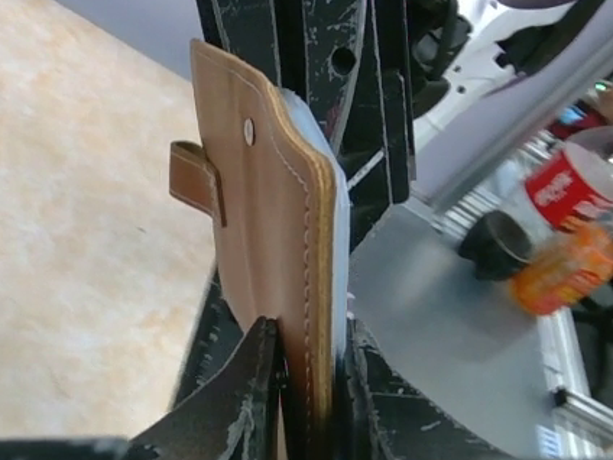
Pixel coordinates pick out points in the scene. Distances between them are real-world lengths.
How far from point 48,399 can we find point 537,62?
1.618ft

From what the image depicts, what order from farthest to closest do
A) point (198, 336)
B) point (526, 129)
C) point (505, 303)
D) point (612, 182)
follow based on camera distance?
point (505, 303)
point (526, 129)
point (612, 182)
point (198, 336)

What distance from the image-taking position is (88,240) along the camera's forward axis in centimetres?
60.3

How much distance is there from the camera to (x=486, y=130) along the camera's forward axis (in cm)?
91.0

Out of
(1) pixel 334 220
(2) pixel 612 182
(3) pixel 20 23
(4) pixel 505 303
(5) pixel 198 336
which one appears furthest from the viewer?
(4) pixel 505 303

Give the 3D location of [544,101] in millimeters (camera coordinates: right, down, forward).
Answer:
(331, -177, 869)

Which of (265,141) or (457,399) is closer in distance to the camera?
(265,141)

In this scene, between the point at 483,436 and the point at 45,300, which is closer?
the point at 45,300

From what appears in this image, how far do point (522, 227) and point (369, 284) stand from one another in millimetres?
303

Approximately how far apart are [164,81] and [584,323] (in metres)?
2.38

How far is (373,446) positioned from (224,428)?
2.0 cm

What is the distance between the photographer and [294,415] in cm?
12.5

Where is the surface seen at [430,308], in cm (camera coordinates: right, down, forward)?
(16.6, 10.6, 83.7)

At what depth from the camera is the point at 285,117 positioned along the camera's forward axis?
12.4cm

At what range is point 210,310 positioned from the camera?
635 millimetres

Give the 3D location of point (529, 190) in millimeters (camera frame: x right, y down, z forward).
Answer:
(307, -54, 858)

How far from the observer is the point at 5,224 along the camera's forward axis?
22.10 inches

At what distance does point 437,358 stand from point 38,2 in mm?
663

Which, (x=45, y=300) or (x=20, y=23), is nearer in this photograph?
(x=45, y=300)

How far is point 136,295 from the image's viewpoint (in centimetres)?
59.4

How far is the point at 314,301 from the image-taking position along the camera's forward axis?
0.12m

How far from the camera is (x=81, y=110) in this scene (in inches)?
27.65

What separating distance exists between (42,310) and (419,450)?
51.9 centimetres
